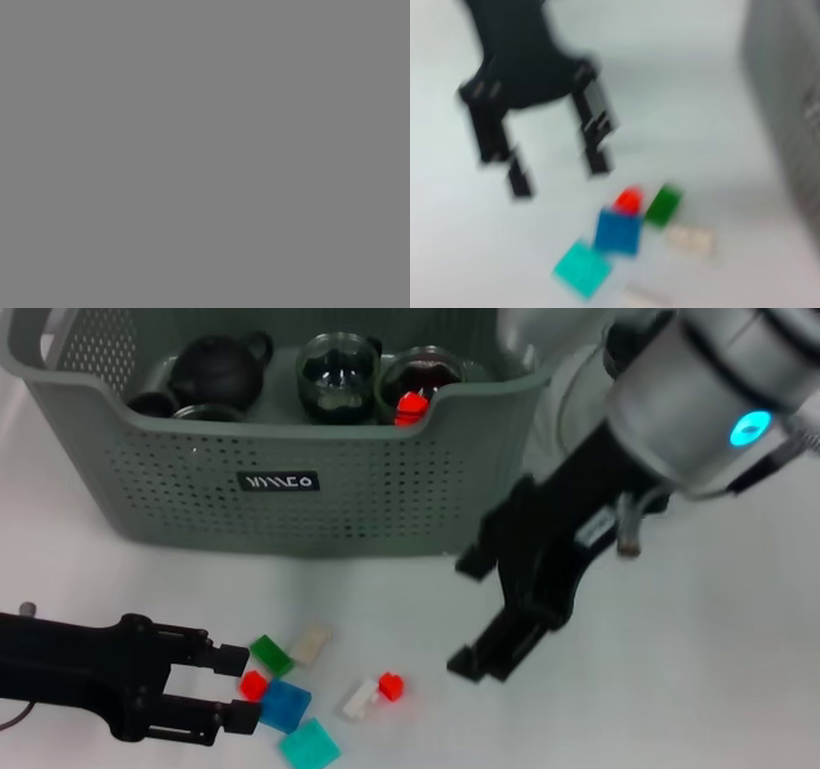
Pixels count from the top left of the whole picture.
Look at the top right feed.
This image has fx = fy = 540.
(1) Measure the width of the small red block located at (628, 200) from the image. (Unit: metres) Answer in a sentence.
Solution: The breadth of the small red block located at (628, 200) is about 0.018 m.
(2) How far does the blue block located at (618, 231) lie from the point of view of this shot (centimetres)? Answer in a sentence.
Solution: Measured from the camera, the blue block located at (618, 231) is 38.4 cm away.
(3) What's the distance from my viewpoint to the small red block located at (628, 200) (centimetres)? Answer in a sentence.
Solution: The small red block located at (628, 200) lies at roughly 39.5 cm from the camera.
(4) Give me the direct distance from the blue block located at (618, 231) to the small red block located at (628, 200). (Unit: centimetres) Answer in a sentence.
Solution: The 3D distance between the blue block located at (618, 231) and the small red block located at (628, 200) comes to 2.4 cm.
